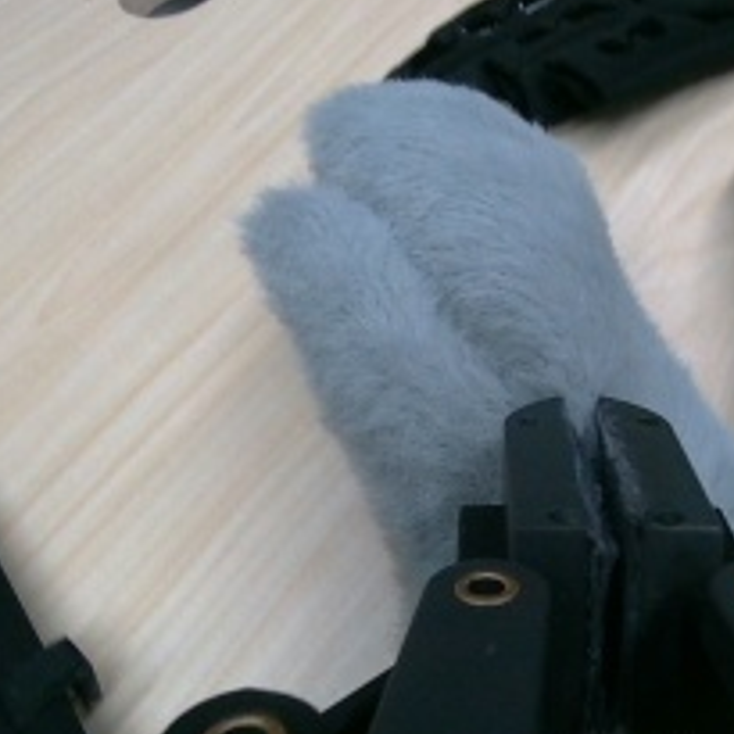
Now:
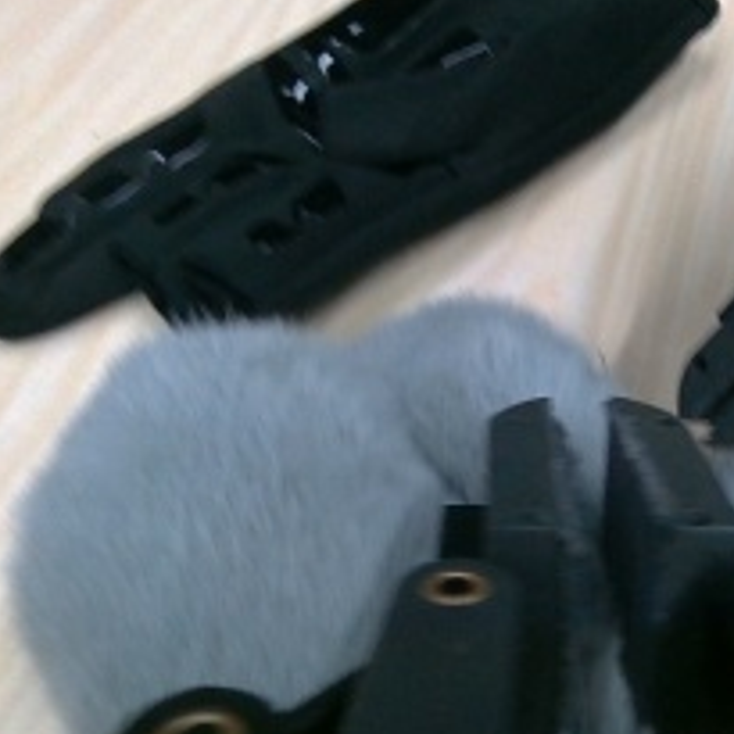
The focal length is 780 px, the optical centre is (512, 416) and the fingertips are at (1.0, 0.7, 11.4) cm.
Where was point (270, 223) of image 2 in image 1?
[612, 40]
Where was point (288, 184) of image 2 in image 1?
[620, 21]
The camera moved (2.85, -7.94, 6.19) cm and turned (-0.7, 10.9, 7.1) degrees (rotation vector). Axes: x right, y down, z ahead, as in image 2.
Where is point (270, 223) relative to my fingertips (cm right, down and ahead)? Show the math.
Same point in image 1: (612, 40)
Lens distortion: small
Corrected for the turn = (612, 40) rotated by (0.7, -10.9, -7.1) degrees = (415, 28)
Disparity in y = 28 − 223 = -195 px
Pixels from centre = 28 − 416 = -388 px
Depth = (focal length × move down − pixels from centre × move ahead) / disparity = (780 × (-7.94) − (-388) × 6.19) / (-195) = (-6193.2 − (-2401.72)) / (-195) = -3791.48 / (-195) = 19.4 cm
Right of the camera = (x − centre x) × depth / focal length = (270 − 512) × 19.4 / 780 = -6.0 cm
Down from the camera = (y − centre y) × depth / focal length = (223 − 416) × 19.4 / 780 = -4.8 cm
From the fingertips = (right, down, depth) − fingertips = (-6.0, -4.8, 19.4) − (1.0, 0.7, 11.4) = (-7.0, -5.5, 8.0) cm
Would closing now pinch that exact spot? no
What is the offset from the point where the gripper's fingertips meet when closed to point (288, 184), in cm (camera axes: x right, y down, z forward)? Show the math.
Same point in image 1: (620, 21)
Lens distortion: small
Corrected for the turn = (620, 21) rotated by (0.7, -10.9, -7.1) degrees = (421, 9)
Disparity in y = 9 − 184 = -175 px
Pixels from centre = 9 − 416 = -407 px
Depth = (focal length × move down − pixels from centre × move ahead) / disparity = (780 × (-7.94) − (-407) × 6.19) / (-175) = (-6193.2 − (-2519.33)) / (-175) = -3673.87 / (-175) = 21.0 cm
Right of the camera = (x − centre x) × depth / focal length = (288 − 512) × 21.0 / 780 = -6.0 cm
Down from the camera = (y − centre y) × depth / focal length = (184 − 416) × 21.0 / 780 = -6.2 cm
From the fingertips = (right, down, depth) − fingertips = (-6.0, -6.2, 21.0) − (1.0, 0.7, 11.4) = (-7.0, -6.9, 9.6) cm
Would closing now pinch that exact spot? no
